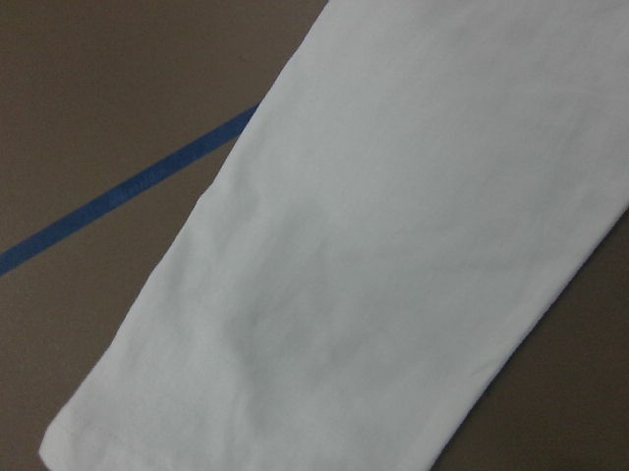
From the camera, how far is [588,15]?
0.218 metres

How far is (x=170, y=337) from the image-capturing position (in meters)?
0.194

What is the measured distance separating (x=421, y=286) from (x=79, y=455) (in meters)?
0.154

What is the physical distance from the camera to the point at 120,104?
0.230 meters

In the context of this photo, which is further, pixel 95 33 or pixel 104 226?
pixel 95 33

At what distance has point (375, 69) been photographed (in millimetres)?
222

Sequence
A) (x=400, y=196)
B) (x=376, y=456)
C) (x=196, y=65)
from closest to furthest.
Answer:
(x=376, y=456) → (x=400, y=196) → (x=196, y=65)

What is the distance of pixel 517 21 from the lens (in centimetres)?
22.2

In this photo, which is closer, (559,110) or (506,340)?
(506,340)

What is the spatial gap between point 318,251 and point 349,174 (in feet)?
0.128

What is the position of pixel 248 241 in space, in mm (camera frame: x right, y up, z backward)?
(-29, -2, -197)

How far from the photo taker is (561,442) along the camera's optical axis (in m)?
0.170

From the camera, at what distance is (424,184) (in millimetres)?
202

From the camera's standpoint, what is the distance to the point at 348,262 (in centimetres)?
19.2

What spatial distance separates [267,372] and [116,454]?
0.223 feet

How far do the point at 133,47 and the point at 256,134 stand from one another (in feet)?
0.288

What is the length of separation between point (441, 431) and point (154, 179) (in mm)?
166

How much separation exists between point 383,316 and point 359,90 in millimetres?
108

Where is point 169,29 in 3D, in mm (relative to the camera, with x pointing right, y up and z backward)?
(-77, 110, -240)

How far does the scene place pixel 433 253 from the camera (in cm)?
19.2

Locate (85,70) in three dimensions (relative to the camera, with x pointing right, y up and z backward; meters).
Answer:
(-0.120, 0.088, -0.237)

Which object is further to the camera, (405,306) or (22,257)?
(22,257)

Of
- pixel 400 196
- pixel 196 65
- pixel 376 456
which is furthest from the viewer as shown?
pixel 196 65
